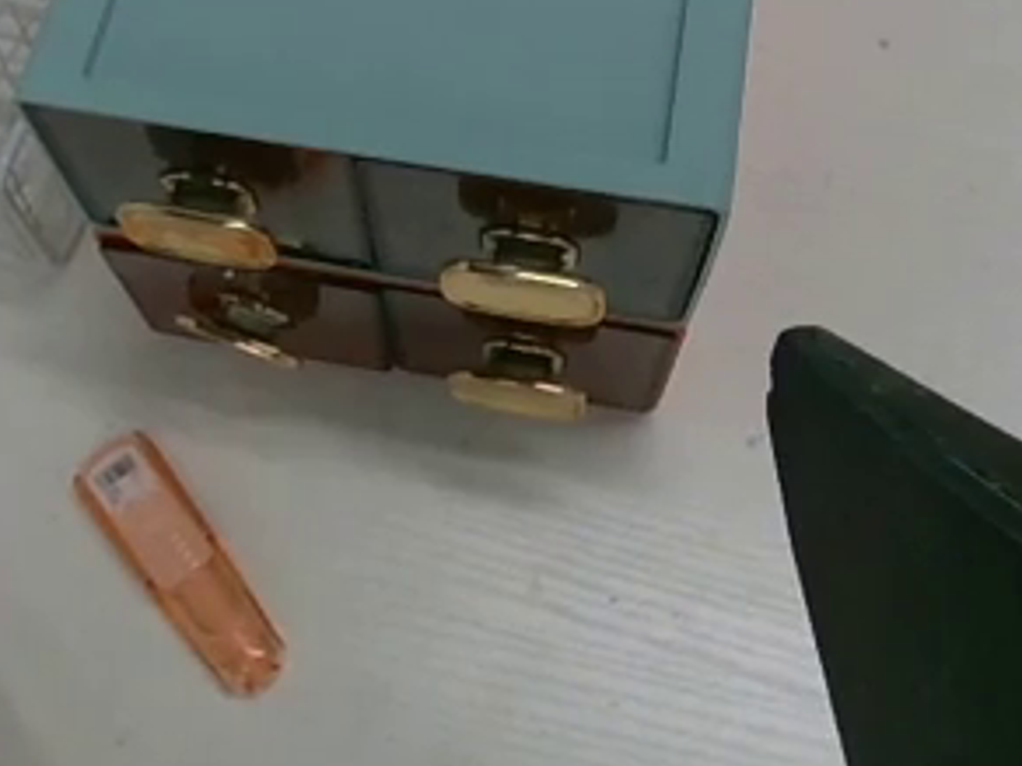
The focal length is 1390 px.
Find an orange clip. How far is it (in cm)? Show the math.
Position in the image: (187, 571)
Edge pixels: (102, 446), (265, 691)
Size in the image = sqrt((265 - 102)^2 + (691 - 446)^2) = 294 px
Actual size ≈ 8.6 cm
Distance = focal length * actual size / size in the image = 1390 * 8.6 / 294 = 40.7 cm
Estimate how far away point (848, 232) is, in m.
0.45
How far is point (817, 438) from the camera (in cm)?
13.2
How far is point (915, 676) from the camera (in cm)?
10.6
